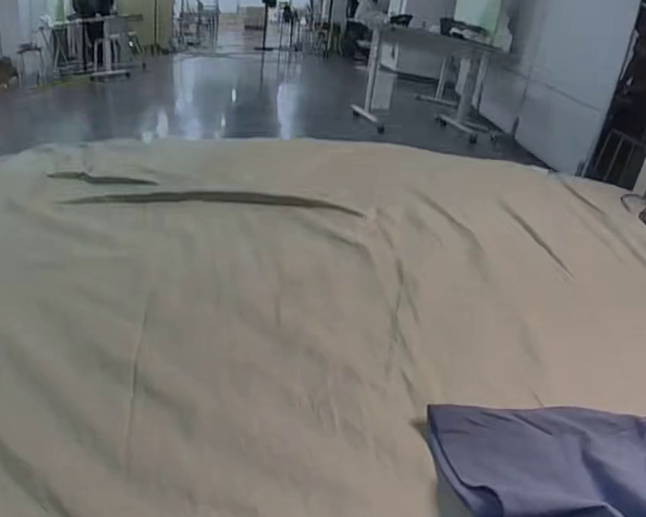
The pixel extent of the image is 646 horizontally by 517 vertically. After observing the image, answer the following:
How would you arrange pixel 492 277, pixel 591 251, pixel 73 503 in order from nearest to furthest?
pixel 73 503 → pixel 492 277 → pixel 591 251

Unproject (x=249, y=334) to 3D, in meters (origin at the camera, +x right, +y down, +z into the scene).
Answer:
(-0.057, 0.058, 0.336)

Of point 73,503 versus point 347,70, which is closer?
point 73,503

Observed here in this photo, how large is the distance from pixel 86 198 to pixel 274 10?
6.38m

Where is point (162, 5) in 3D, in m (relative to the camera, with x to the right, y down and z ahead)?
(-2.074, -3.630, 5.385)

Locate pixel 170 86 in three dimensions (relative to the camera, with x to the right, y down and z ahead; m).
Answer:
(-1.400, -1.713, 3.974)

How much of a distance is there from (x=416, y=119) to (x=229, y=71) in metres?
2.27

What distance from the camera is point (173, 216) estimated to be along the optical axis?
0.50 m

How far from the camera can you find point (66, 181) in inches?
23.37

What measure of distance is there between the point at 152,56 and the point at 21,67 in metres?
1.78

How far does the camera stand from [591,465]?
0.25m

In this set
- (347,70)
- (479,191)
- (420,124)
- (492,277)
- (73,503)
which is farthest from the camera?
(347,70)

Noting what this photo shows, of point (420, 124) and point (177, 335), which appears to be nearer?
point (177, 335)

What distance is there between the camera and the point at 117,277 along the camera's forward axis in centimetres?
38.6

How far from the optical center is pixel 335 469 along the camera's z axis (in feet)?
0.79

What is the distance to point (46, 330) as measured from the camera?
31.4 centimetres

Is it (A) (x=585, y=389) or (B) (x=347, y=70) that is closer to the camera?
(A) (x=585, y=389)

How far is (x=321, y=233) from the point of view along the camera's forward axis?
0.49m

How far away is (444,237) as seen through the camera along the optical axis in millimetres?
532

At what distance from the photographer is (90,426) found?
241 mm

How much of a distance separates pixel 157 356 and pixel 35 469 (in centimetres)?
12.1

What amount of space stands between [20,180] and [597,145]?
290.1 centimetres

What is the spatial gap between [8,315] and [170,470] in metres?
0.23
